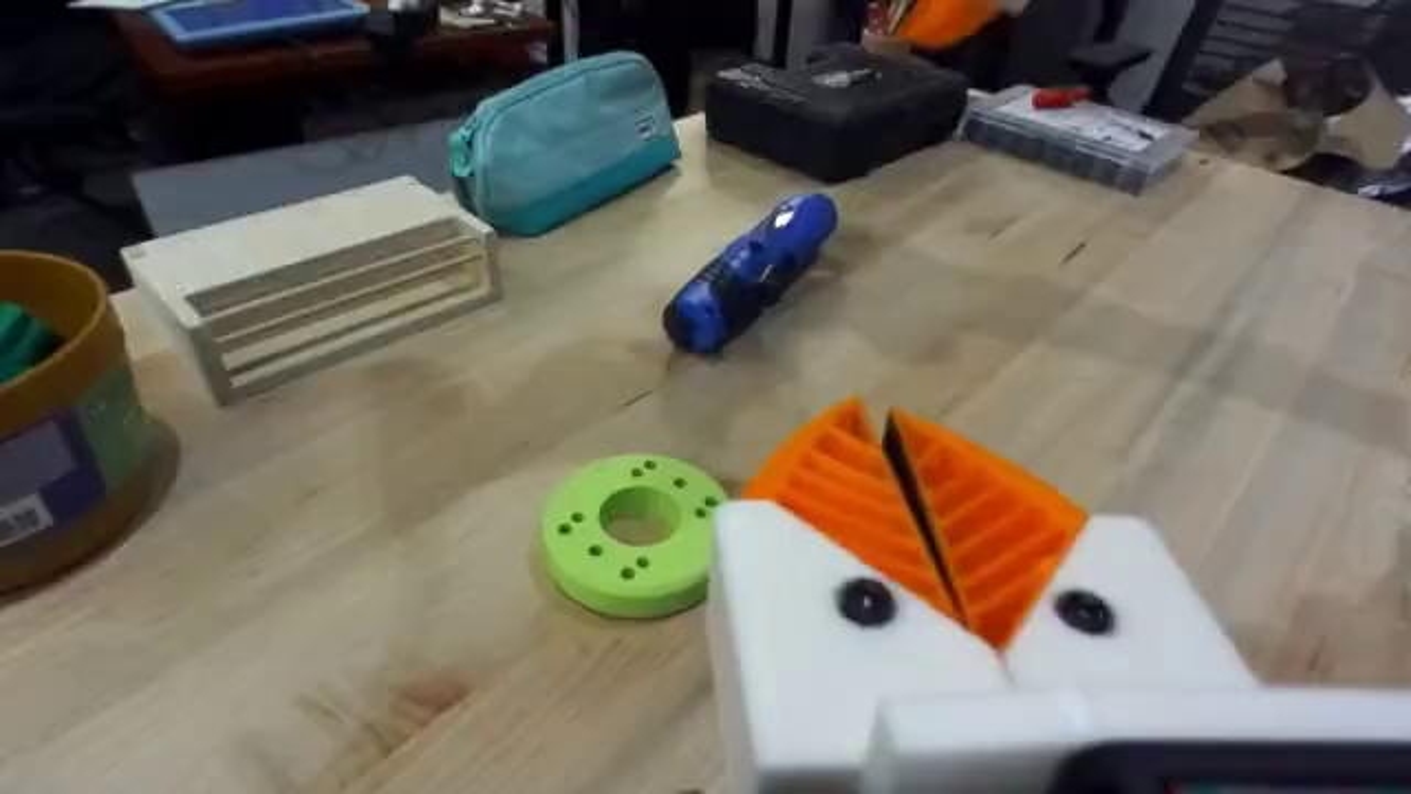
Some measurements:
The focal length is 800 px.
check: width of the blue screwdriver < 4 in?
yes
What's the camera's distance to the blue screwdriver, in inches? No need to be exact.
approximately 20 in
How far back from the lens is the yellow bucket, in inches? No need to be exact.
approximately 12 in
